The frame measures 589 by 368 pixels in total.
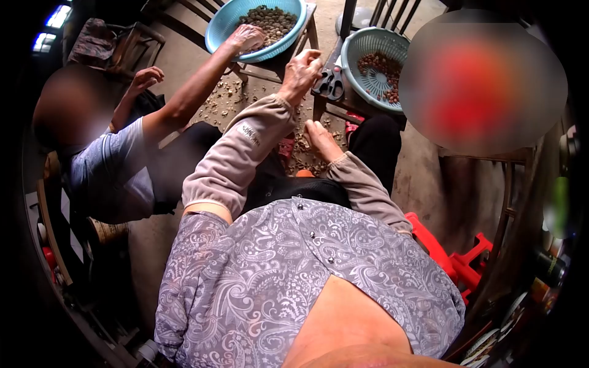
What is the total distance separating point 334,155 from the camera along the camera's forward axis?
0.432 meters

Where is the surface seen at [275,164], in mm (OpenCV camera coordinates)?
(-43, -42, 507)

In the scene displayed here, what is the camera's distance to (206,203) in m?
0.259

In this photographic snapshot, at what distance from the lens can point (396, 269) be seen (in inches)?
8.27

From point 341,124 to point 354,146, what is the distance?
0.455 m

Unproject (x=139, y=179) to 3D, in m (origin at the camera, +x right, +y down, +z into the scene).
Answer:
(-0.519, -0.005, 0.493)

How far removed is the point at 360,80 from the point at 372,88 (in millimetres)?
45

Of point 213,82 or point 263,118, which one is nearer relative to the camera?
point 263,118

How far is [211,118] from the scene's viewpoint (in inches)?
36.76

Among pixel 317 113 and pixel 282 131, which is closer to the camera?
pixel 282 131

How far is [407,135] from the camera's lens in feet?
2.602

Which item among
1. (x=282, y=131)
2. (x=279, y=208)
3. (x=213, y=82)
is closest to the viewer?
(x=279, y=208)

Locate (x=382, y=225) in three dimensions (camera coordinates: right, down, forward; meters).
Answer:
(0.157, 0.078, 0.295)

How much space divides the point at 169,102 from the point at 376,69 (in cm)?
59.3

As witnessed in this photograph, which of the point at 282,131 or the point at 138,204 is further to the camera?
the point at 138,204

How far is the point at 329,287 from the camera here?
0.628 feet

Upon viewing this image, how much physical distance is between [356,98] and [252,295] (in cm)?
55.8

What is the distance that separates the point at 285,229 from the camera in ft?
0.864

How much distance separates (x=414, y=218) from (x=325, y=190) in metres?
0.689

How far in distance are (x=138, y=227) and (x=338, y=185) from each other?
1.396 m

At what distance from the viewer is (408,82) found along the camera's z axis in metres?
0.712

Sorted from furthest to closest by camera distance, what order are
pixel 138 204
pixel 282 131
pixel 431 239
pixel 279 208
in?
1. pixel 431 239
2. pixel 138 204
3. pixel 282 131
4. pixel 279 208

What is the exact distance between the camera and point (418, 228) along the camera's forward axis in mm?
709
